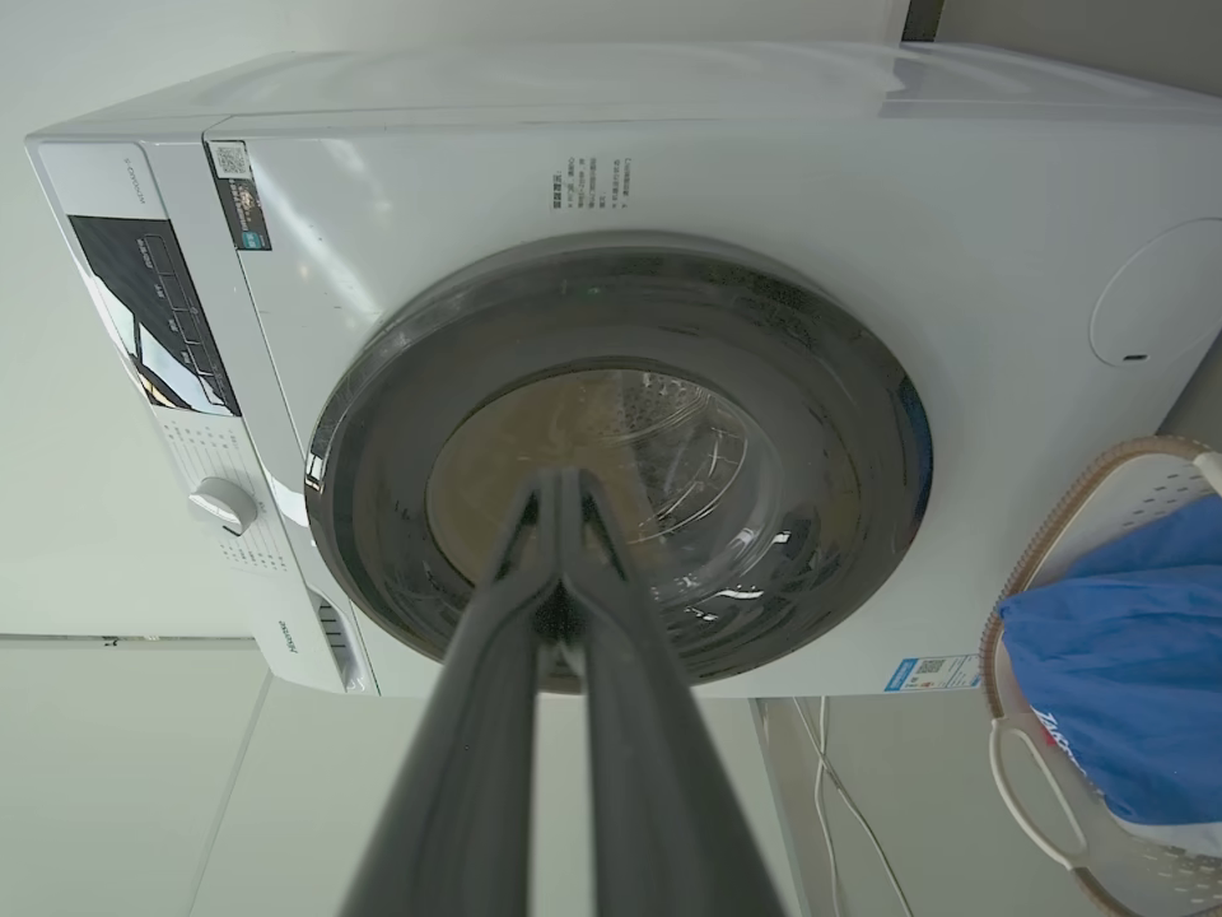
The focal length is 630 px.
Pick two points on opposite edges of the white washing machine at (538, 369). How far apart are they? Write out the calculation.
Real size ≈ 81.9 cm
Edge pixels: (129, 369), (1193, 369)
Apparent size = 1193 − 129 = 1064 px
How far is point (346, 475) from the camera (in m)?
0.46
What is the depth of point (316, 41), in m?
0.80
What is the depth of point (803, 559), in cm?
53.6
